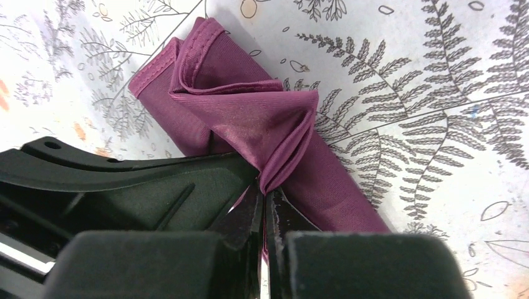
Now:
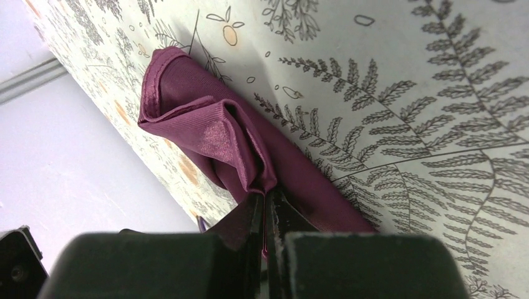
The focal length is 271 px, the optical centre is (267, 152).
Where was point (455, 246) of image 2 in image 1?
[406, 197]
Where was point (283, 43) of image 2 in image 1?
[307, 21]
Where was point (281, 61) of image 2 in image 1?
[298, 36]
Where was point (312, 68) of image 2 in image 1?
[327, 45]
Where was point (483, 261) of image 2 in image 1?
[424, 205]
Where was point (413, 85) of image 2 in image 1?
[408, 61]
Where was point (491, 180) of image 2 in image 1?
[444, 133]
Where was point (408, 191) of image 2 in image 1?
[381, 152]
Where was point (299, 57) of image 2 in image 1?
[318, 34]
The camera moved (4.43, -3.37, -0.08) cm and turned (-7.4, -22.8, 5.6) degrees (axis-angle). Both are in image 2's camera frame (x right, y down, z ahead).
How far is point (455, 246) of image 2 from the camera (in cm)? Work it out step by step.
Same point in image 1: (406, 197)
Lens distortion: small
Corrected for the turn = (406, 197) rotated by (7.4, 22.8, -5.6) degrees = (590, 146)
Disparity in x = 590 - 455 = 135 px
Pixels from centre = 590 - 267 = 323 px
Depth = (focal length × move right - pixels from centre × move ahead) / disparity = (271 × 4.43 - 323 × (-0.08)) / 135 = (1200.53 - (-25.84)) / 135 = 1226.37 / 135 = 9.1 cm
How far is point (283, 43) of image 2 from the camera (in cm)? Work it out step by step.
Same point in image 1: (307, 21)
Lens distortion: small
Corrected for the turn = (307, 21) rotated by (7.4, 22.8, -5.6) degrees = (421, -61)
Disparity in x = 421 - 283 = 138 px
Pixels from centre = 421 - 267 = 154 px
Depth = (focal length × move right - pixels from centre × move ahead) / disparity = (271 × 4.43 - 154 × (-0.08)) / 138 = (1200.53 - (-12.32)) / 138 = 1212.85 / 138 = 8.8 cm
